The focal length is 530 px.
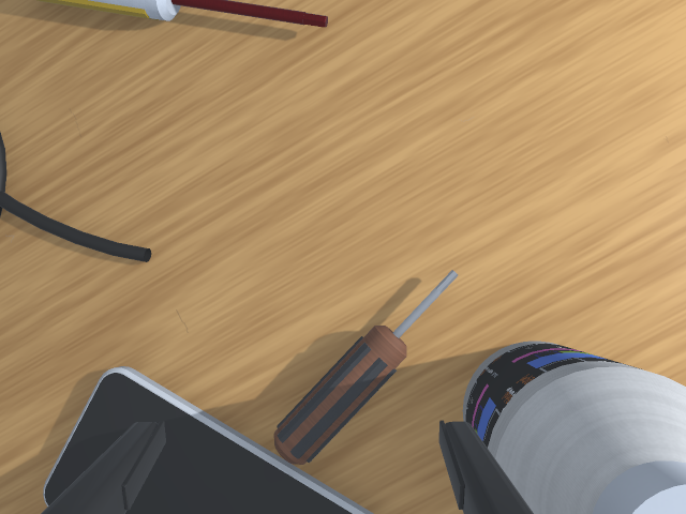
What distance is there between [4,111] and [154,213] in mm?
96

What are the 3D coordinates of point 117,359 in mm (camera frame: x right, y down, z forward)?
(-103, 47, 243)

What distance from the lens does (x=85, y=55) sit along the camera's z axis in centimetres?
25.9

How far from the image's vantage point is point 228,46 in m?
0.249

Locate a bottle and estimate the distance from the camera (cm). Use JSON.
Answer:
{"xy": [581, 431], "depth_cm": 11.7}

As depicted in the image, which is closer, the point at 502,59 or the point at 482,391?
the point at 482,391

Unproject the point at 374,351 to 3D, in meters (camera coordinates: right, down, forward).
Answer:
(0.012, 0.037, 0.209)

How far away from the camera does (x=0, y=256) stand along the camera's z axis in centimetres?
25.6

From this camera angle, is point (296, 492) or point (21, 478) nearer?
point (296, 492)

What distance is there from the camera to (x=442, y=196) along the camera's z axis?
0.229 meters

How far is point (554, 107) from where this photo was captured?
22.5 centimetres

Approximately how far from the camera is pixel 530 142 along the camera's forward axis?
22.5cm

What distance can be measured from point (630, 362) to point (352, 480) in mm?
123

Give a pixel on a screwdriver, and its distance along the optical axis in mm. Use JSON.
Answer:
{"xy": [346, 388], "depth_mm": 209}

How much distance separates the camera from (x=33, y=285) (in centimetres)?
25.2

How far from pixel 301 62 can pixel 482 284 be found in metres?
0.128

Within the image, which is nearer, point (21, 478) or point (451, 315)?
point (451, 315)

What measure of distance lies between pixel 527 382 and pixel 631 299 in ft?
0.321

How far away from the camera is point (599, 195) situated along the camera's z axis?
22.0 cm
